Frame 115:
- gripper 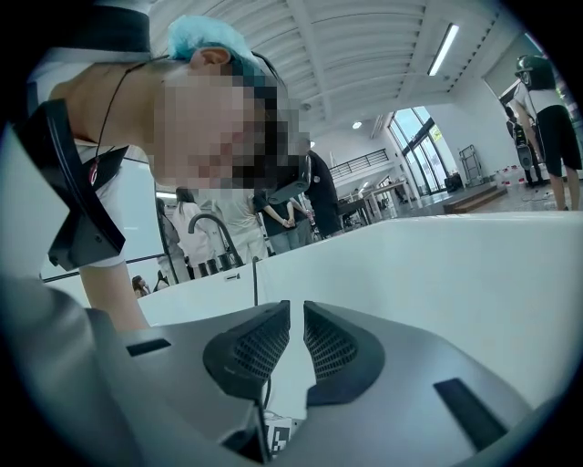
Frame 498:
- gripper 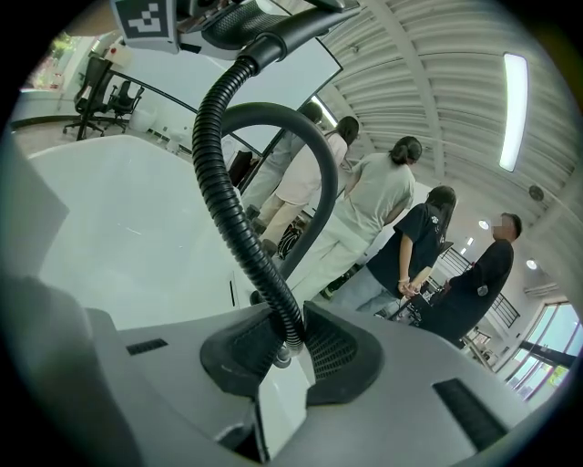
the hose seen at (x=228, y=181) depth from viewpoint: 0.05 meters
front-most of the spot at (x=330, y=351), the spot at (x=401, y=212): the spot at (x=330, y=351)
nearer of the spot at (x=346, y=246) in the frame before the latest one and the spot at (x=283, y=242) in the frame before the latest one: the spot at (x=346, y=246) in the frame before the latest one
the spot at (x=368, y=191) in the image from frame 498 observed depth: 0.69 meters
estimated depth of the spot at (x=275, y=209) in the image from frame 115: 1.35 meters
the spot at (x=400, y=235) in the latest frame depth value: 0.67 meters
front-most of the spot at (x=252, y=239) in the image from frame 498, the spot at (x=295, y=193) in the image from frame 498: the spot at (x=252, y=239) in the image from frame 498
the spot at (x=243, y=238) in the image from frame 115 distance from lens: 1.22 meters
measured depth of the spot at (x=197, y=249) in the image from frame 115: 1.19 meters
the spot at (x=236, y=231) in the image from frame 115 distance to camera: 1.20 meters
